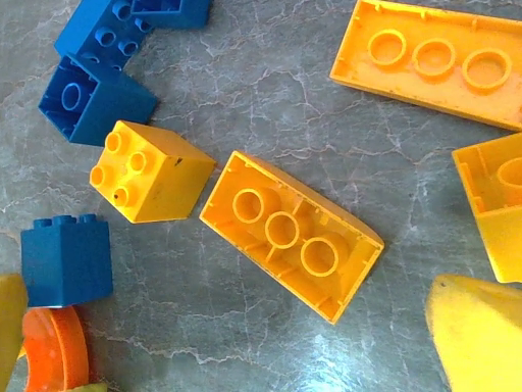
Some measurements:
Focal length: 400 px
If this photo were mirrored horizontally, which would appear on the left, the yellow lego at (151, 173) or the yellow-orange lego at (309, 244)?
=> the yellow-orange lego
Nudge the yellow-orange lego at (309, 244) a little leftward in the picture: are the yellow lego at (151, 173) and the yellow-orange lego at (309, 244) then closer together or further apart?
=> closer together
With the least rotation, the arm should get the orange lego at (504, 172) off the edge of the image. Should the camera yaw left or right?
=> left
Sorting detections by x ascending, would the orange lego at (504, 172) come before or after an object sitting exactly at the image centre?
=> after
